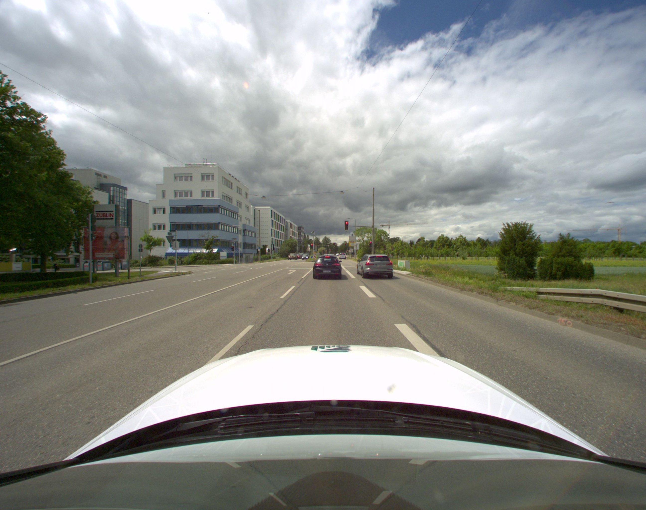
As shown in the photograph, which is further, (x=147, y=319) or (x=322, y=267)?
(x=322, y=267)

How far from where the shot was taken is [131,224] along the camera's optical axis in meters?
66.1

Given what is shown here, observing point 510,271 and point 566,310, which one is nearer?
point 566,310

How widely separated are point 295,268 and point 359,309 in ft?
64.2

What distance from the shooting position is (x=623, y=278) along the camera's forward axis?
1875 cm

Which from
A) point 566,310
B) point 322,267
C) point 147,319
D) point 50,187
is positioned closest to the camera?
point 566,310

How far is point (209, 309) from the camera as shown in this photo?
22.1ft

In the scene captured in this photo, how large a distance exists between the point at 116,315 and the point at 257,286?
542cm

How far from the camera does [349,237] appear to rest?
79.9 meters

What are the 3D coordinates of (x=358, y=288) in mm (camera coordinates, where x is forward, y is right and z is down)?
(10495, 1350, 1520)

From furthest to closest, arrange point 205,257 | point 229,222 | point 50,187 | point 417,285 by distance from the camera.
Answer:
point 229,222 → point 205,257 → point 50,187 → point 417,285

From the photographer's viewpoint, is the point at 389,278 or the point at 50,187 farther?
the point at 50,187

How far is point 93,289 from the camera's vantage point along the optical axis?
11.7 m

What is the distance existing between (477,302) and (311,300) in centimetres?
504

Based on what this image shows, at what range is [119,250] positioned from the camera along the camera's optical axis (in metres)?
22.5

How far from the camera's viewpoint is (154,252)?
54.2 meters

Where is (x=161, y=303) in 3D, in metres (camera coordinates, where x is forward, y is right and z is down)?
(7.94, -5.45, 1.61)

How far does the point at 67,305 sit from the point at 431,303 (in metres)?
11.7

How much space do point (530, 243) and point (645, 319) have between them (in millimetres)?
20171

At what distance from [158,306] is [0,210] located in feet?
53.5

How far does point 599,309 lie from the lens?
5119 millimetres

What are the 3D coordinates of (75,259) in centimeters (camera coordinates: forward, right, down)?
(5307, -5540, 129)

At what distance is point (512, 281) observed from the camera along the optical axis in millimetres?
17776
